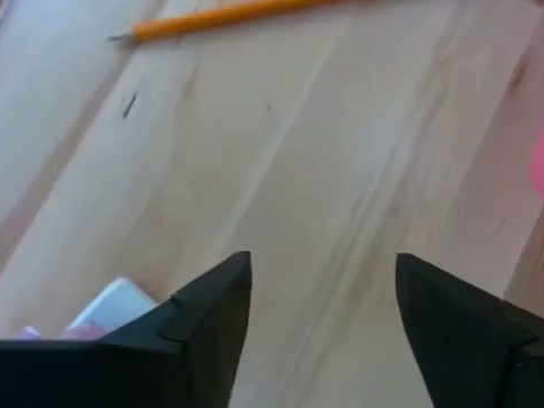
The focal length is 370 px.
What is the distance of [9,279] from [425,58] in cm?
22.8

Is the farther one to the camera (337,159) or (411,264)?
(337,159)

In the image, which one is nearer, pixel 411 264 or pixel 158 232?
pixel 411 264

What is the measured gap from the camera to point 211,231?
0.177m

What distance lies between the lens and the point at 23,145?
0.182m

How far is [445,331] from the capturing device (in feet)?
0.246

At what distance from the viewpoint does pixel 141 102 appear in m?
0.183

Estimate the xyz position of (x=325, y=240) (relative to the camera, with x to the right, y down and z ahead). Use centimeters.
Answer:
(2.6, 1.8, 17.6)

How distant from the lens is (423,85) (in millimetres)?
182

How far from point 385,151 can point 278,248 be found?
7.2 cm

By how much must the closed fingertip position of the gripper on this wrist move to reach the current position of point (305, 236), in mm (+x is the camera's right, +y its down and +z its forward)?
(-1, -5, 68)

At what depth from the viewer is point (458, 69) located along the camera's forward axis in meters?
0.182

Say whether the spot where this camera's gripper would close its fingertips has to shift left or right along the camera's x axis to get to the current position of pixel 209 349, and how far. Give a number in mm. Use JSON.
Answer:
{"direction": "left", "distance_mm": 29}

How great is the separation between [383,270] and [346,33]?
4.74 inches

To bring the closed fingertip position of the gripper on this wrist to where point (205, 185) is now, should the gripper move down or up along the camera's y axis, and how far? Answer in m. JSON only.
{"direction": "up", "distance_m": 0.029}

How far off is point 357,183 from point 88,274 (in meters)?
0.134

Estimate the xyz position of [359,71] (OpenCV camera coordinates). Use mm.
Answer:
(45, -67, 183)

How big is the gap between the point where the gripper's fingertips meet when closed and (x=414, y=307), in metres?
0.027

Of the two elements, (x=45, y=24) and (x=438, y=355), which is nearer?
(x=438, y=355)

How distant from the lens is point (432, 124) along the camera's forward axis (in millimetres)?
180

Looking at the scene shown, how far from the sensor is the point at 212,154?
18.0 cm

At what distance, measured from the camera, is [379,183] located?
0.178 metres

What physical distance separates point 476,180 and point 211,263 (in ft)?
0.449

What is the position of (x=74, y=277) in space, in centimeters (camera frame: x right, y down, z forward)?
(-9.1, 3.4, 17.6)

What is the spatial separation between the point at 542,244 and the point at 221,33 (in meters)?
0.192
